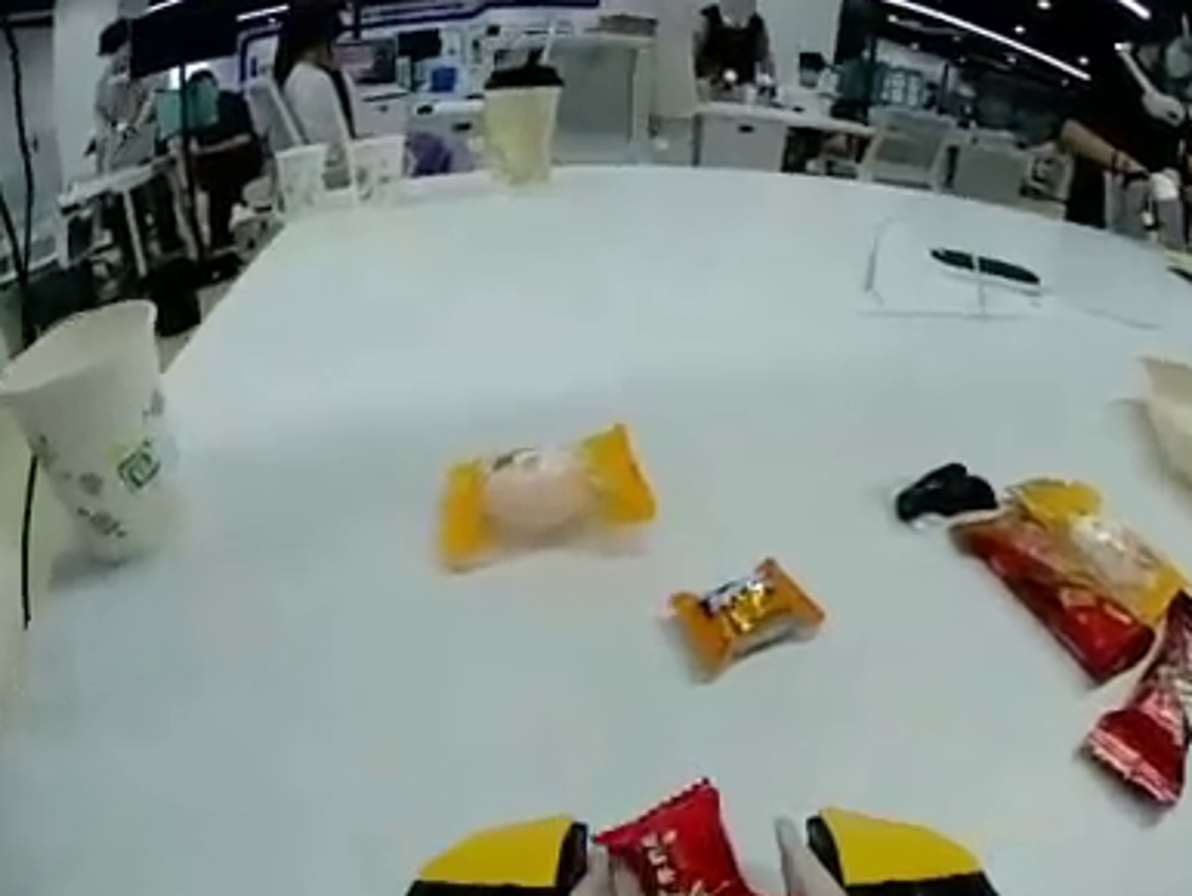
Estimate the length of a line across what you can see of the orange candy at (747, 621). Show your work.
True size ≈ 2.2 cm
Endpoints: (729, 582), (761, 649)
Size in pixels = sqrt((761 - 729)^2 + (649 - 582)^2) = 74 px
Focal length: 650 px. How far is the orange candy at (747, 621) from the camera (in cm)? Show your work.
Depth = focal length * true size / size in pixels = 650 * 2.2 / 74 = 19.3 cm
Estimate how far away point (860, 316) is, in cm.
41.8
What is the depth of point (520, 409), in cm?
28.4
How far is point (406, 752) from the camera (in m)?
0.150
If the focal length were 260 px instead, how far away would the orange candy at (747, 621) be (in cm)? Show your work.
Depth = focal length * true size / size in pixels = 260 * 2.2 / 74 = 7.7 cm
